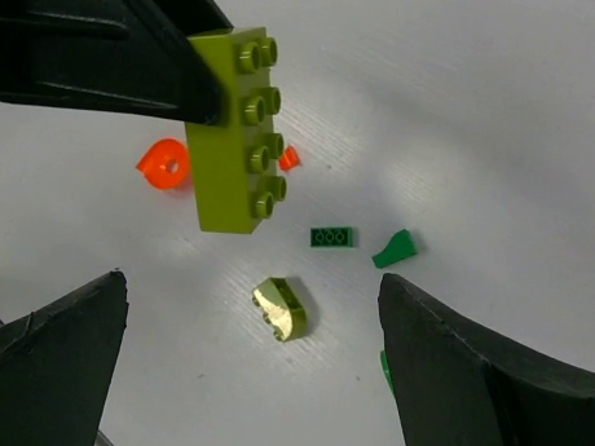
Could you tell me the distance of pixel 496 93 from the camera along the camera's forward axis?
0.382m

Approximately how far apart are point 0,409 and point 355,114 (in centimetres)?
37.0

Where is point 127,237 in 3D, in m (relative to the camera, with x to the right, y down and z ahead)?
(-0.163, 0.013, 0.478)

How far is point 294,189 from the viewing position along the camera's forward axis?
0.426 meters

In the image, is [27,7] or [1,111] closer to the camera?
[27,7]

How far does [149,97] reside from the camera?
152 mm

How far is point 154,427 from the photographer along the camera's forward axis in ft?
1.461

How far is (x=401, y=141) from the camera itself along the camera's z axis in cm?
40.1

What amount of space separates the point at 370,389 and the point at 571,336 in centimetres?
14.3

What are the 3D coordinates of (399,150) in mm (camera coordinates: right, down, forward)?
(78, -57, 401)

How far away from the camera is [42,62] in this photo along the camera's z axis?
0.156m

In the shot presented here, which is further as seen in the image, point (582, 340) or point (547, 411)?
point (582, 340)

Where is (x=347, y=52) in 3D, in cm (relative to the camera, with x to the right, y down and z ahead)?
(4.1, -14.2, 42.5)

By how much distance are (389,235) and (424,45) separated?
152mm

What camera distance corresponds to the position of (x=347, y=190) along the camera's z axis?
1.350 ft

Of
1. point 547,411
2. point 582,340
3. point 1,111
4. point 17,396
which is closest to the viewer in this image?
point 547,411

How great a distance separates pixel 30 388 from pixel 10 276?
0.506 metres

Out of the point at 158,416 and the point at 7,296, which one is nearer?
the point at 158,416

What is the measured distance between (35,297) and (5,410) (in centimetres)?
48.5

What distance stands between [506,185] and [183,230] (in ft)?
0.886

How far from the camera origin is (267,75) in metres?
0.167

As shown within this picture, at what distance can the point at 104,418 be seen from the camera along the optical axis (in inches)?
18.27

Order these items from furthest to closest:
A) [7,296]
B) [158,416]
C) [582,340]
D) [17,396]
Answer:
[7,296]
[158,416]
[582,340]
[17,396]
